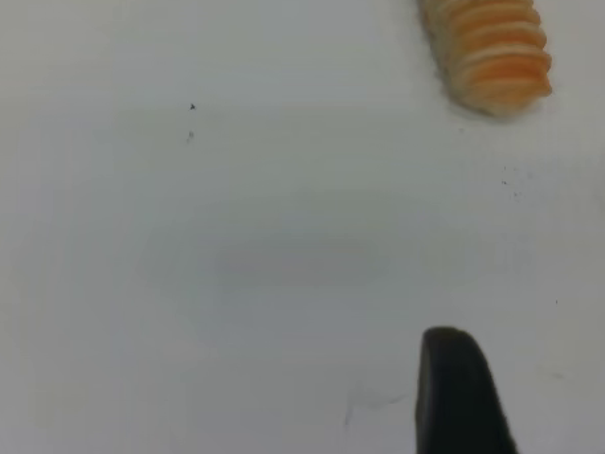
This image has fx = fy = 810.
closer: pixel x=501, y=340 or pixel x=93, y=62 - Pixel x=501, y=340
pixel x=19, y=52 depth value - 50 cm
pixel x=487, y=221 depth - 45 cm
